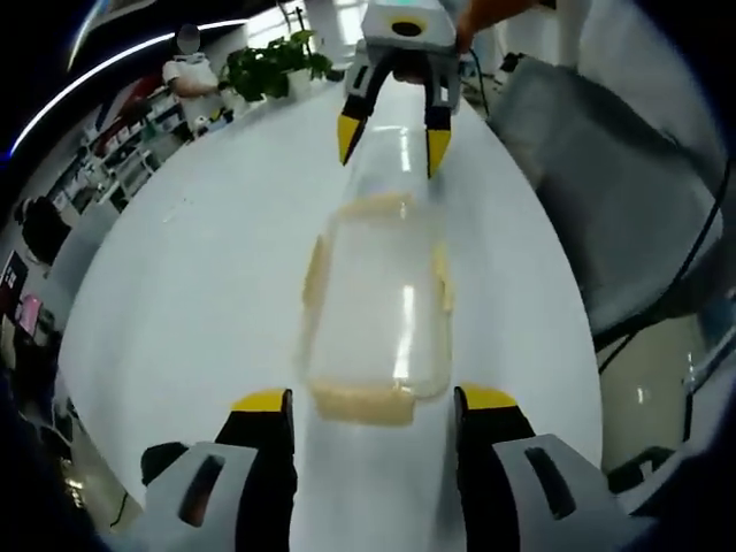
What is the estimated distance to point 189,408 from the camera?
0.147m

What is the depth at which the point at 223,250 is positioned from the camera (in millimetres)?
250

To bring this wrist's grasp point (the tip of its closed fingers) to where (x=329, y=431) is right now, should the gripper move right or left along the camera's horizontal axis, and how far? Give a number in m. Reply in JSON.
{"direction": "left", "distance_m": 0.027}

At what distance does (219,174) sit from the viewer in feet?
1.272

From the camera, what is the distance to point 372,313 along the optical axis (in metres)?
0.184

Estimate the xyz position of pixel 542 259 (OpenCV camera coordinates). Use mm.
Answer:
(158, -17, 190)

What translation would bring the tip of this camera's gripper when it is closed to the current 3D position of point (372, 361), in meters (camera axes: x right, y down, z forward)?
(0.001, 0.008, 0.039)

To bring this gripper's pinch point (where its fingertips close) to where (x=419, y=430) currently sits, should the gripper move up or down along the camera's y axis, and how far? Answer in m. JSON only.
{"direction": "down", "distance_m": 0.048}

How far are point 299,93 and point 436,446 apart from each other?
90.7 cm

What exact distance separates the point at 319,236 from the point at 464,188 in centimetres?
17.1

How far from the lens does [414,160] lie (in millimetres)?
299

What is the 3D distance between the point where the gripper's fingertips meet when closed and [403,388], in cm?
4.1

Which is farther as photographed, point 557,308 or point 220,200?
point 220,200

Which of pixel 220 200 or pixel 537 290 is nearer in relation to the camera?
pixel 537 290

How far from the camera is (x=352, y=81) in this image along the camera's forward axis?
17.1cm

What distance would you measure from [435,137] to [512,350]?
7.38 inches

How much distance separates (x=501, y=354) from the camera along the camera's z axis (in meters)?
0.152

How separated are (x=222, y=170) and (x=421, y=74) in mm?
414

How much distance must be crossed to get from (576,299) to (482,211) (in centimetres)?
13.2

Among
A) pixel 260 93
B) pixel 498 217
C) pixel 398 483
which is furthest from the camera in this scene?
pixel 260 93

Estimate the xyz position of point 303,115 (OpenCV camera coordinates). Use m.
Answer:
(-0.182, -0.414, 0.506)

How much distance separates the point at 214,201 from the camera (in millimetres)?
322

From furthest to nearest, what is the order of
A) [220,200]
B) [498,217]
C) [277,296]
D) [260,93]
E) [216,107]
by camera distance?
[216,107] → [260,93] → [220,200] → [498,217] → [277,296]

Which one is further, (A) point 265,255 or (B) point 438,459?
(A) point 265,255

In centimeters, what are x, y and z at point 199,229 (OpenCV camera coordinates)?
(-25.7, -7.0, 28.6)

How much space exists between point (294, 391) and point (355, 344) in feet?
0.189

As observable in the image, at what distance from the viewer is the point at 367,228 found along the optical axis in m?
0.234
